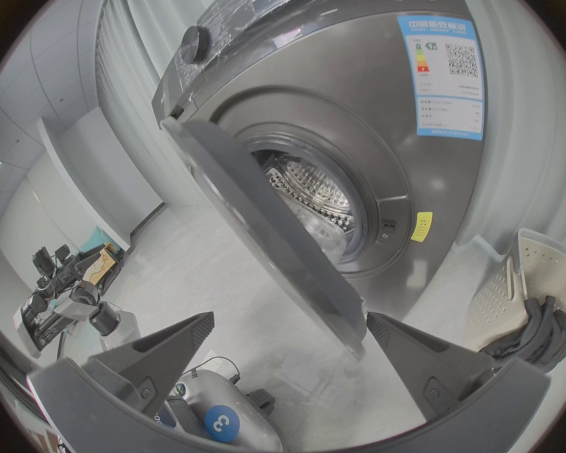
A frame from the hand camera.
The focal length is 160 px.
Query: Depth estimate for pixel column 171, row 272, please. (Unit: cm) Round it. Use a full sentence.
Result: Pixel column 171, row 272 sits 122 centimeters from the camera.
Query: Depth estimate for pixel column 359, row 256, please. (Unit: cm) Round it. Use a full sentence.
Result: Pixel column 359, row 256 sits 30 centimeters from the camera.
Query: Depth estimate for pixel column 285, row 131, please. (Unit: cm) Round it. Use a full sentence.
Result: Pixel column 285, row 131 sits 20 centimeters from the camera.
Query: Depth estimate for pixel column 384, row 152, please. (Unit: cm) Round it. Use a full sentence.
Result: Pixel column 384, row 152 sits 15 centimeters from the camera.
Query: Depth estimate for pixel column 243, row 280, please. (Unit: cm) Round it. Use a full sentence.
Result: Pixel column 243, row 280 sits 87 centimeters from the camera.
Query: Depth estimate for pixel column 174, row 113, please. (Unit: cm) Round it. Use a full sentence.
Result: Pixel column 174, row 113 sits 27 centimeters from the camera.
